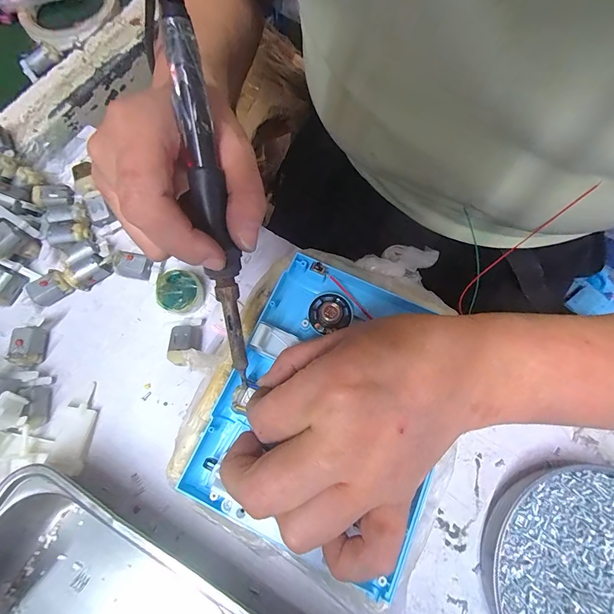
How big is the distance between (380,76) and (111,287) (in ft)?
0.792

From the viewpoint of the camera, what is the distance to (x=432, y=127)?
19.5 cm

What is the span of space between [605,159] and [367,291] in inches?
5.48

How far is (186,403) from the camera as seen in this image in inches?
9.70

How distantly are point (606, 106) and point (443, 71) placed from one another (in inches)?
2.86

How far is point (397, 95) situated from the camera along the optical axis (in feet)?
0.628

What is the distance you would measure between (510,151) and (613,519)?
240mm

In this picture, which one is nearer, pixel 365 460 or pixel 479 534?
pixel 365 460

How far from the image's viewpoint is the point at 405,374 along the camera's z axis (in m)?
0.147

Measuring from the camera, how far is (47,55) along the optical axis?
316 mm

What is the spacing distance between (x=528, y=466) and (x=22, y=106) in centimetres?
50.5

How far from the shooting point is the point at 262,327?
20.9 centimetres

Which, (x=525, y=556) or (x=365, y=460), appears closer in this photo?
(x=365, y=460)

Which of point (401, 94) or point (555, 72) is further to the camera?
point (401, 94)

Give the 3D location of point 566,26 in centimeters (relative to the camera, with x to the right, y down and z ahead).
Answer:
(10.5, -11.3, 13.7)

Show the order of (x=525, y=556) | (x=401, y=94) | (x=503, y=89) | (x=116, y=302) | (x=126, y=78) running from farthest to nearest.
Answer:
(x=126, y=78), (x=116, y=302), (x=525, y=556), (x=401, y=94), (x=503, y=89)

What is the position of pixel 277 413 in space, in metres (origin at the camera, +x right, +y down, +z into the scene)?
(-0.013, 0.047, 0.149)

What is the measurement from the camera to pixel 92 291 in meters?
0.269

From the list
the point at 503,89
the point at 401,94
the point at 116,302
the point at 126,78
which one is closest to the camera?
the point at 503,89

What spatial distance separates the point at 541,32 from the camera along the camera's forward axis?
0.141m

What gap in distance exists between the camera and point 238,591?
0.693 feet

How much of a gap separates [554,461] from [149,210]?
296mm

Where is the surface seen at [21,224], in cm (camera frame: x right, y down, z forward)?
(-21.2, -6.1, 25.3)
